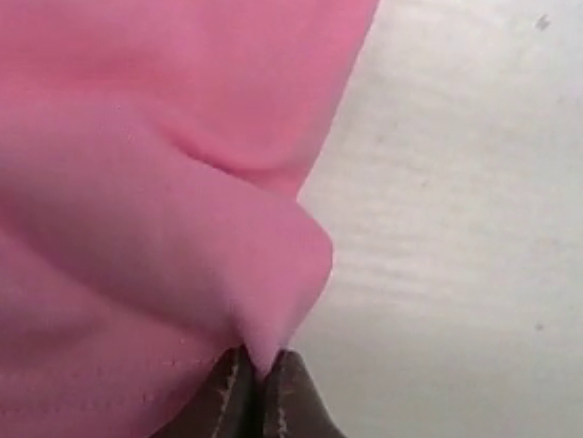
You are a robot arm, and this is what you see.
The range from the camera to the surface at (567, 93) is 17.8 centimetres.
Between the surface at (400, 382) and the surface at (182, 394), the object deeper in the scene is the surface at (400, 382).
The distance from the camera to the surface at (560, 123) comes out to 17.9 centimetres.
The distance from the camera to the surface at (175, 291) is 14.7 centimetres.
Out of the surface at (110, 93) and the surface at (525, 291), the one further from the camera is the surface at (525, 291).
